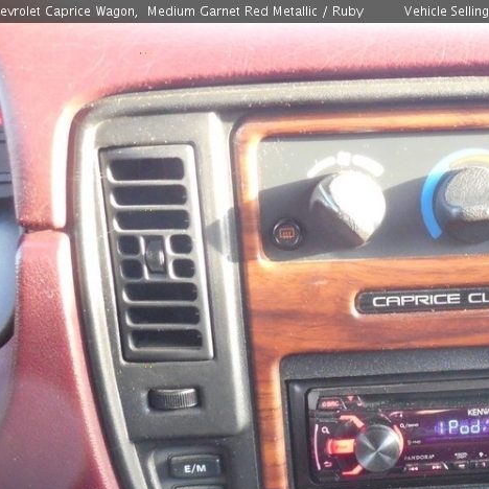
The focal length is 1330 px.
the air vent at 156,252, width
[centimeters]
4.6
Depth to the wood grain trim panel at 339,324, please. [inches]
27.5
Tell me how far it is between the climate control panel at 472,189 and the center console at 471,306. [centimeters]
6.5
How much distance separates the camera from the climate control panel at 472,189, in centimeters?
66.9
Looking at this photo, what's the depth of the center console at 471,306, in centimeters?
70.0
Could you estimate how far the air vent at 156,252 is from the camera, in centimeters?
68.1
